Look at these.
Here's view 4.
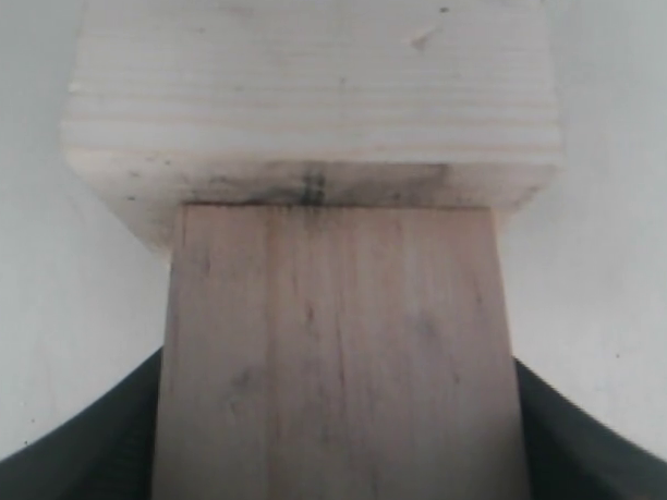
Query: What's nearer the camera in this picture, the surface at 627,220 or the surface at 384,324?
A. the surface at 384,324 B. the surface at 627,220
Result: A.
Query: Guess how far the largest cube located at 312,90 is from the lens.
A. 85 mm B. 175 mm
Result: A.
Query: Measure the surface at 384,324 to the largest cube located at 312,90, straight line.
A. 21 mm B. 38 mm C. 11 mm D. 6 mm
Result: B.
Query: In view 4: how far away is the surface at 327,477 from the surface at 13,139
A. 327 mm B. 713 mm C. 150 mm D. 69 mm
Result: C.
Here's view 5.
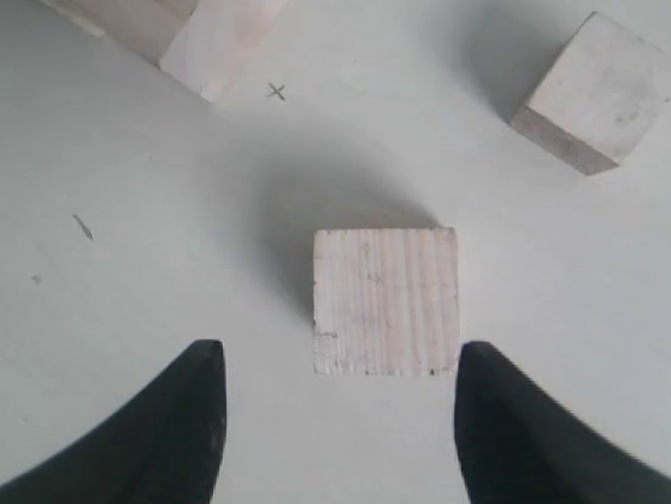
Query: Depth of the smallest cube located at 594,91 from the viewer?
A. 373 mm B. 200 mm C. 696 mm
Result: B.
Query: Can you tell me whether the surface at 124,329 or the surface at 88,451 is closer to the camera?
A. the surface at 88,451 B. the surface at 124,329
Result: A.
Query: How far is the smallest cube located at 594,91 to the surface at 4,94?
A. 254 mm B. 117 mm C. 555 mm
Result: A.
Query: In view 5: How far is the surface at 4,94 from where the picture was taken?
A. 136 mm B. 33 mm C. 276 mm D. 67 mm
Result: C.
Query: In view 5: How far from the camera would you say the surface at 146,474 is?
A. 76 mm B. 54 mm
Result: A.
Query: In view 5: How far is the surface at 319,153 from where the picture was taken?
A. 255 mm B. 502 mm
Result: A.
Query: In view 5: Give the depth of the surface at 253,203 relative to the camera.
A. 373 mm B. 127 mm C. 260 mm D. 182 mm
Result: C.
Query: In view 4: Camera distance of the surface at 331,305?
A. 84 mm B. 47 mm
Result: A.
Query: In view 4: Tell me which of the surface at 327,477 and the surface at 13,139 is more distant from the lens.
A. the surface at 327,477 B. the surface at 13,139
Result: B.
